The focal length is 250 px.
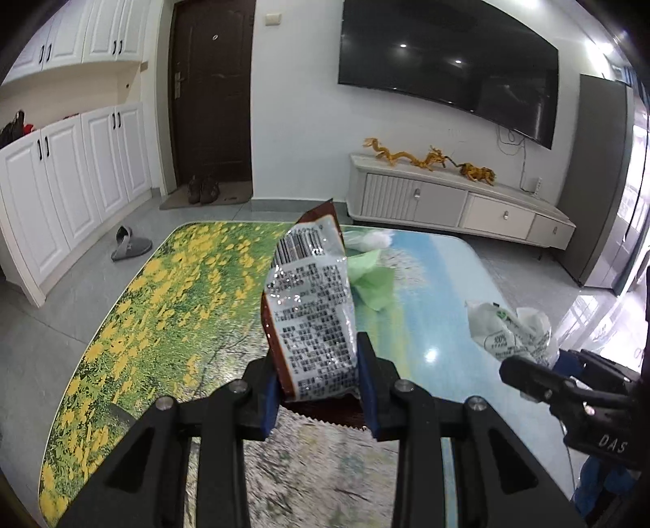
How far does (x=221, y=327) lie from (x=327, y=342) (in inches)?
7.95

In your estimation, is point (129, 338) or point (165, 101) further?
point (165, 101)

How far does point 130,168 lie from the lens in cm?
145.8

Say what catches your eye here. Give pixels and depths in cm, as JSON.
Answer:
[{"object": "TV cabinet", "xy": [454, 203], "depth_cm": 117.1}, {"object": "slipper", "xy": [130, 244], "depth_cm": 110.0}]

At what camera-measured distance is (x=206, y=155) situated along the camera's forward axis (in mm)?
1886

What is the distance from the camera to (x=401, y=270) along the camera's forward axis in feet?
1.17

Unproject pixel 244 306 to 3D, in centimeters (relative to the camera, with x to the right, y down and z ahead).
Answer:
(-9.2, 3.8, 28.8)

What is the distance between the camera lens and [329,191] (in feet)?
4.84

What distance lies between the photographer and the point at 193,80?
1438mm

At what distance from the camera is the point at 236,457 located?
49mm

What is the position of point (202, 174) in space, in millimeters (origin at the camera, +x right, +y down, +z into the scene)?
(-1107, -919, 1995)

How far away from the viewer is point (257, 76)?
1.04 meters

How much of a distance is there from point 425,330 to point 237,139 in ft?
6.94

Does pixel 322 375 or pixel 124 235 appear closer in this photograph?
pixel 322 375

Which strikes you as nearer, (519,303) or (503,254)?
(519,303)

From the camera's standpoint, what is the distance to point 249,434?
6.3 cm

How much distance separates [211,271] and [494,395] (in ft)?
1.29

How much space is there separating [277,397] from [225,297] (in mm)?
236
